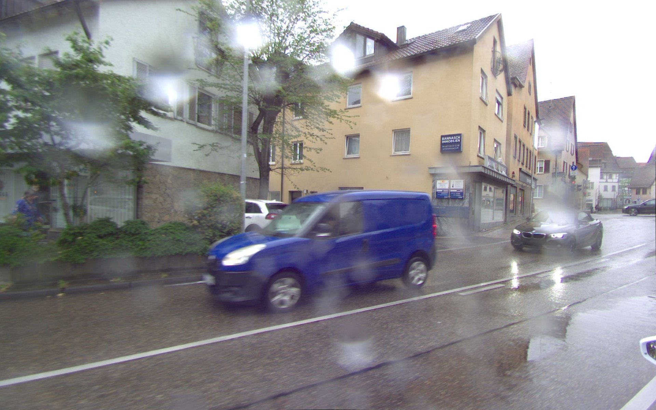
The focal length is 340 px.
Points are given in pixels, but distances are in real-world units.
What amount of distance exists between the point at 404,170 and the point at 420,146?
1.43 metres

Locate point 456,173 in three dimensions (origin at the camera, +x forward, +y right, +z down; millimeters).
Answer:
(15961, 5999, -1550)

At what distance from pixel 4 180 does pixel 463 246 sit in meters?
15.9

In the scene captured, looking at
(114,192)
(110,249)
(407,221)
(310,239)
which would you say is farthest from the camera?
(114,192)

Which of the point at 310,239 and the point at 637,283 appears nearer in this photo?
the point at 310,239

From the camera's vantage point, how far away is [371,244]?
5650 mm

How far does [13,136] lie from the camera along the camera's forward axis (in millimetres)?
6050

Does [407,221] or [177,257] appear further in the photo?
[177,257]

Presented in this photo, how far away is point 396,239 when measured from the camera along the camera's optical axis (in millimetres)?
6008

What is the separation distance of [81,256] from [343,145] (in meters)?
15.4

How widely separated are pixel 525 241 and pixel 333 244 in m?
9.32

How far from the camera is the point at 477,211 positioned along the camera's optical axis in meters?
17.5

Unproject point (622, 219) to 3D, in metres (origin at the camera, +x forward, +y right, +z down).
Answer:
(23.55, 20.43, 0.79)

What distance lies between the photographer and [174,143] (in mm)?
12040

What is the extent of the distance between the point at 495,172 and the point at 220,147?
13967 millimetres

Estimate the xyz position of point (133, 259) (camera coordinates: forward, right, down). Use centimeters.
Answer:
(679, -397, 100)

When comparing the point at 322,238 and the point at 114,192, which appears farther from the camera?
the point at 114,192

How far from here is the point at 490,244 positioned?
12.6 metres

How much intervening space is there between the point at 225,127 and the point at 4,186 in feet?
24.6

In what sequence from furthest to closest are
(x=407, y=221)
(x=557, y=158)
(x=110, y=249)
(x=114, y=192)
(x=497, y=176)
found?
(x=557, y=158) > (x=497, y=176) > (x=114, y=192) > (x=110, y=249) > (x=407, y=221)

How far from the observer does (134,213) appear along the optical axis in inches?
437

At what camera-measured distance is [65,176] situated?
675 centimetres

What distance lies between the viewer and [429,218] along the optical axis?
658 cm
